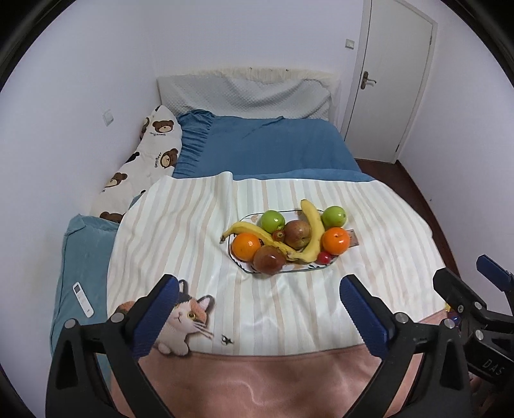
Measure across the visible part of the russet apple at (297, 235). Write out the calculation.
Physical span: about 5.9 cm
Endpoints: (284, 235), (311, 235)
Apparent span = 311 - 284 = 27 px
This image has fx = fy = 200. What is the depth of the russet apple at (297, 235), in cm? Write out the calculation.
Depth = focal length * physical span / apparent span = 200 * 5.9 / 27 = 43.7 cm
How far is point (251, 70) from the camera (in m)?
1.23
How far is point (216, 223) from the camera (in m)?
0.48
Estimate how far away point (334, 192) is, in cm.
54.2
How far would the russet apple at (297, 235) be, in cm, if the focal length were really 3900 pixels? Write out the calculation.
Depth = focal length * physical span / apparent span = 3900 * 5.9 / 27 = 852.2 cm
